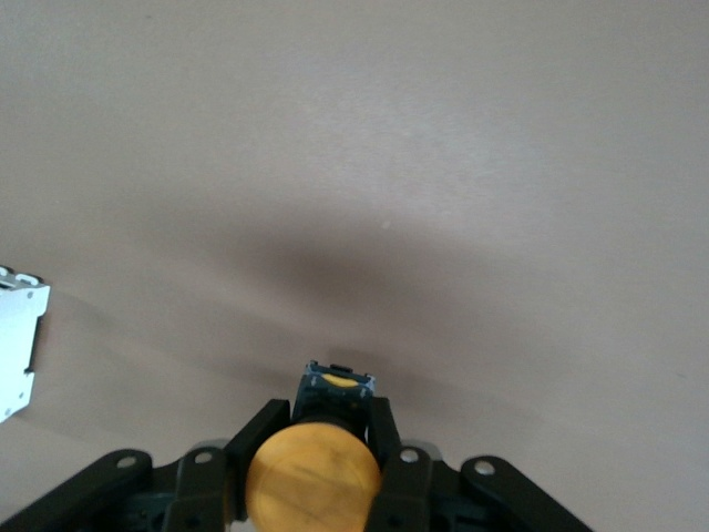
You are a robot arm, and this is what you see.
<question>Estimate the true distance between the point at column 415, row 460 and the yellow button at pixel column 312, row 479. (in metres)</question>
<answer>Approximately 0.028 m.</answer>
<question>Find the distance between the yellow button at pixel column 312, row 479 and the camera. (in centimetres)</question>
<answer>I'd say 11.5 cm.</answer>
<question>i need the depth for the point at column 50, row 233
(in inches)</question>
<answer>Roughly 8.8 in from the viewpoint.</answer>
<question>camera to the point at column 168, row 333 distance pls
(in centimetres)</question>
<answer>Around 22.8 cm.</answer>
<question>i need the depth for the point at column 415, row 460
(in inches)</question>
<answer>4.5 in from the camera.</answer>
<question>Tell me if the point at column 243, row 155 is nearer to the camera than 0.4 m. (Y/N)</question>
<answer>Y</answer>
